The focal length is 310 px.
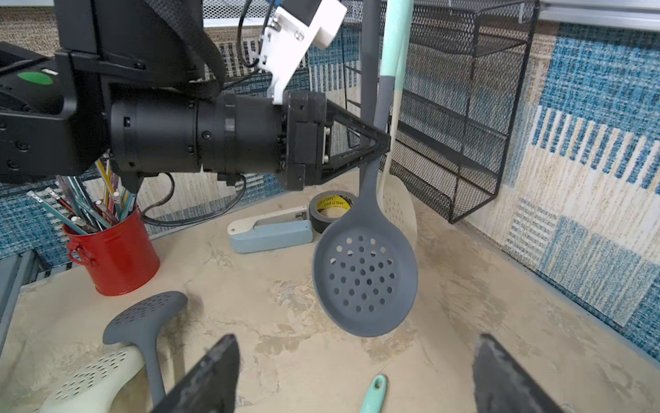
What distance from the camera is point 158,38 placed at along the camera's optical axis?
176mm

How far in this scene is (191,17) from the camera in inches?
7.03

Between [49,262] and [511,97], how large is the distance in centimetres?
88.1

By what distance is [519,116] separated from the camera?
0.48 metres

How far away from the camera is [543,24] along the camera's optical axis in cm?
40.3

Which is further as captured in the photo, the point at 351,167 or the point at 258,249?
the point at 258,249

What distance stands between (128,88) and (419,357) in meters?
0.42

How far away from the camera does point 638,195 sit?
37.7 centimetres

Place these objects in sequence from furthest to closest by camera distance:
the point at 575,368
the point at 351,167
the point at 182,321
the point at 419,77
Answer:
the point at 419,77 → the point at 182,321 → the point at 575,368 → the point at 351,167

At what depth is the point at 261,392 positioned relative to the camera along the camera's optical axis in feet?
1.33

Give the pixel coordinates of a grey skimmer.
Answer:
(366, 279)

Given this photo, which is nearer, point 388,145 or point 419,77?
point 388,145

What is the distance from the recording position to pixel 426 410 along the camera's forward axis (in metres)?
0.37

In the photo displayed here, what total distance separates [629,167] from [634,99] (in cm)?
8.3

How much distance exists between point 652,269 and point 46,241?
99.0 centimetres

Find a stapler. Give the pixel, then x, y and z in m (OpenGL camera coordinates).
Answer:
(269,228), at (-0.107, -0.035, -0.586)

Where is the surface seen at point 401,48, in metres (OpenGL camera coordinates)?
(0.069, 0.140, -0.281)

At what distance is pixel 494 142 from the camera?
0.52m

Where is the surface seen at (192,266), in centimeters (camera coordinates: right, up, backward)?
(-23.5, -9.4, -57.6)
